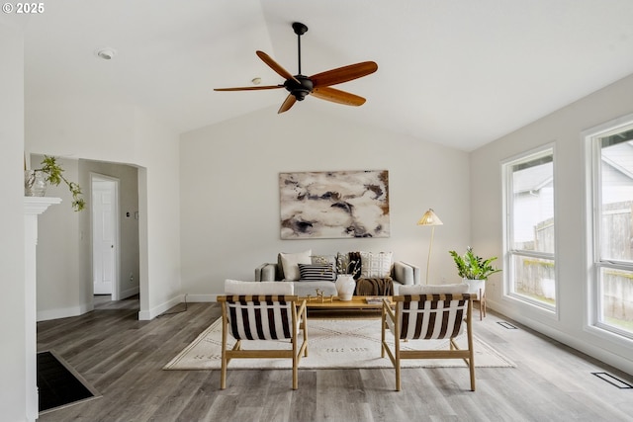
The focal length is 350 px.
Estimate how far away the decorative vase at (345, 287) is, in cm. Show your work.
Edges: (345, 274), (345, 301)
Actual size ≈ 33.6 cm
Size in pixels = 301 - 274 = 27 px
Depth = focal length × actual size / size in pixels = 350 × 33.6 / 27 = 435.6 cm
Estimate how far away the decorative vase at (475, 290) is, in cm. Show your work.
Edges: (480, 279), (480, 302)
Actual size ≈ 31.9 cm
Size in pixels = 302 - 279 = 23 px
Depth = focal length × actual size / size in pixels = 350 × 31.9 / 23 = 485.4 cm
